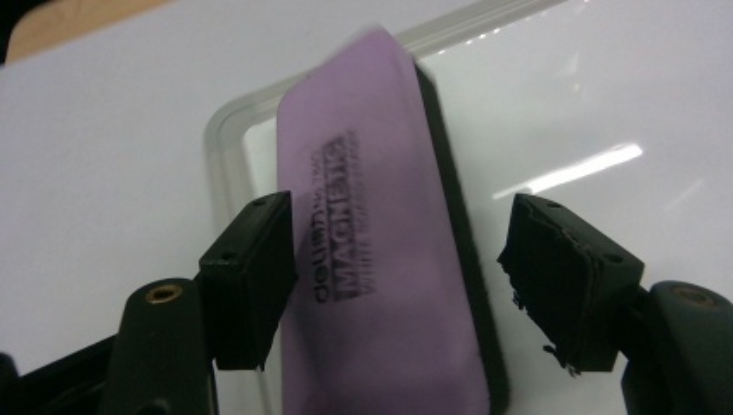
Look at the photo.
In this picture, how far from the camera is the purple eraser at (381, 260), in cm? 9.4 cm.
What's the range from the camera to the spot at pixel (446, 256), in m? 0.093 m.
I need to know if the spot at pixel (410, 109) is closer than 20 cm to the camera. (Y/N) Y.
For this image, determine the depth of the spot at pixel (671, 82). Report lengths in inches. 5.4 in.
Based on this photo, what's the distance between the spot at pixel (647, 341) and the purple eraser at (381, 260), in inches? 2.2 in.
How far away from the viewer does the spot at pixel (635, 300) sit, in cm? 6.8 cm.
